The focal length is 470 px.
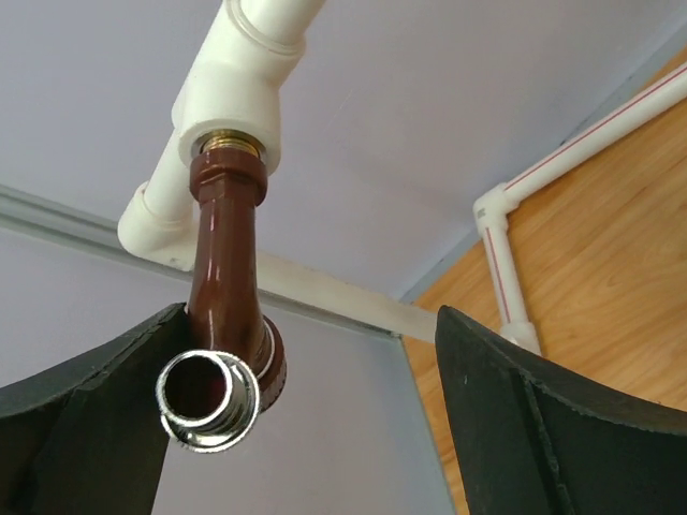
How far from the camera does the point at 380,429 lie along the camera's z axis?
1.878 feet

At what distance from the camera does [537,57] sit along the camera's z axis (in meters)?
0.468

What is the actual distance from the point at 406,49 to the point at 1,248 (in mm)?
445

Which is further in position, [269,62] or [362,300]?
[362,300]

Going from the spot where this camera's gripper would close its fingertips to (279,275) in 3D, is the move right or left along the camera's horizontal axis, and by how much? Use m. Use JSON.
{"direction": "left", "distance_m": 0.033}

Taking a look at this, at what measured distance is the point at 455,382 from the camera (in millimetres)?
131

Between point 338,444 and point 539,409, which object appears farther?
point 338,444

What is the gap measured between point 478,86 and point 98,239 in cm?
43.8

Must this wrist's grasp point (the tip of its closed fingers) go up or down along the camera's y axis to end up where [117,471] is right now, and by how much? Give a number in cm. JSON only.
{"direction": "down", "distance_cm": 2.5}

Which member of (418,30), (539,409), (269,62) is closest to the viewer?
(539,409)

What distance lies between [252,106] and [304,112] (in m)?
0.308

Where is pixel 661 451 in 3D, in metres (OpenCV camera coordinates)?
(0.037, 0.023, 0.055)

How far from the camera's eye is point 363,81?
17.81 inches

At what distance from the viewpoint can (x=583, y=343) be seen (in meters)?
0.431

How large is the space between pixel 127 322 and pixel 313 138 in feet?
0.902

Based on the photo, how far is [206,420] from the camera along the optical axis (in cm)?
9.5

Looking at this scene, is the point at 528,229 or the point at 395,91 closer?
the point at 395,91

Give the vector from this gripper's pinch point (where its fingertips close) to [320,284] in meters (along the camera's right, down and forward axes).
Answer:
(-0.007, 0.000, 0.173)

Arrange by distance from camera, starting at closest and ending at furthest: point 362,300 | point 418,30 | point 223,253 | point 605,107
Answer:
point 223,253
point 362,300
point 418,30
point 605,107

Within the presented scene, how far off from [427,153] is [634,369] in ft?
0.947

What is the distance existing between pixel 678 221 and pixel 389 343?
15.42 inches

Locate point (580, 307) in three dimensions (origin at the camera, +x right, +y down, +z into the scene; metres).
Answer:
(0.221, 0.047, 0.444)

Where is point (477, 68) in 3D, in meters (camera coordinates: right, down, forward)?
(0.131, -0.187, 0.466)

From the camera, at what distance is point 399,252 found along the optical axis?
0.628 metres

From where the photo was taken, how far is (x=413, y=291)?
2.156ft

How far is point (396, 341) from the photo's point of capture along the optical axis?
684 mm

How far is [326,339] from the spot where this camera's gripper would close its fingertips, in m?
0.489
